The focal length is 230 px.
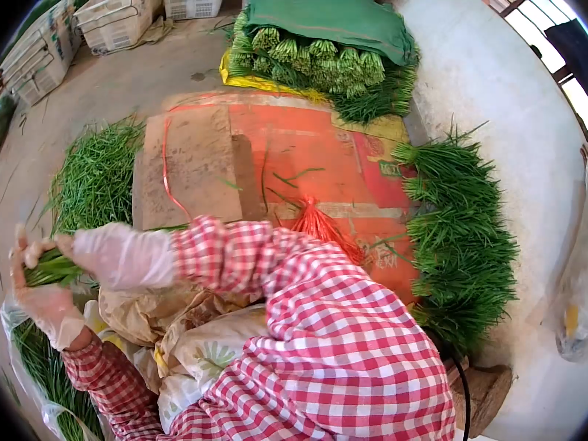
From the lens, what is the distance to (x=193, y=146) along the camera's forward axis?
0.55 metres

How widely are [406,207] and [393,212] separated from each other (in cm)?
10.1

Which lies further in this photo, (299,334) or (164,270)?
(164,270)

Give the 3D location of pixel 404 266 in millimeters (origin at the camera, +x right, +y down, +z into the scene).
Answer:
(519, 217, 960)

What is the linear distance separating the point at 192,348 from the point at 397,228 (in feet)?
3.30

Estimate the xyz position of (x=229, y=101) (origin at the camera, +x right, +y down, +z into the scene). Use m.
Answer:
(-0.303, -0.557, 0.919)

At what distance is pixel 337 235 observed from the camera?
0.86 metres

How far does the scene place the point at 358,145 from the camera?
3.400ft

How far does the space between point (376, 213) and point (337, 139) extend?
1.296 ft

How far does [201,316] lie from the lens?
0.34 meters

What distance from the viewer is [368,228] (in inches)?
37.35

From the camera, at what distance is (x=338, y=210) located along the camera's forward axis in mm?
926

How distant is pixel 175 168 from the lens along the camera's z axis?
1.734 feet

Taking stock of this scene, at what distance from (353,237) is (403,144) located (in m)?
0.58

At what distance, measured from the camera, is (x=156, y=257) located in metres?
0.19

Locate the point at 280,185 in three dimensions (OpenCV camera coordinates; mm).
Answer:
(-53, -137, 879)

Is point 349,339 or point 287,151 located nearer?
point 349,339

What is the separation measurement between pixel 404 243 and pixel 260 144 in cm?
81.2

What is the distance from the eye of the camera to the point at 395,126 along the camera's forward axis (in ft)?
3.83

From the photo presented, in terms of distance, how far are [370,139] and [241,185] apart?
0.74 m

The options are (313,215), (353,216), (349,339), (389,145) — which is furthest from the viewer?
(389,145)

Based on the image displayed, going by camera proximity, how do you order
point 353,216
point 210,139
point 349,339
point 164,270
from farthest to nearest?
point 353,216 → point 210,139 → point 164,270 → point 349,339

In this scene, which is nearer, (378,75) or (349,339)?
(349,339)
